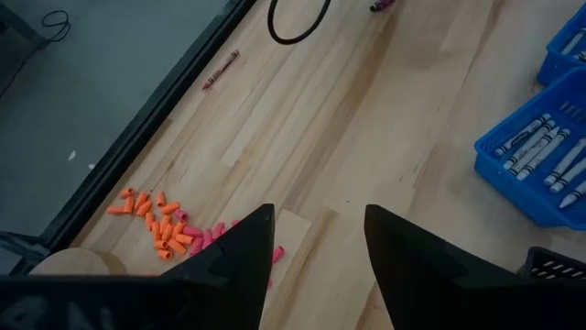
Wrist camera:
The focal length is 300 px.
Measured from the fingertips, the blue basket at (527, 192) is 27.7 cm away.
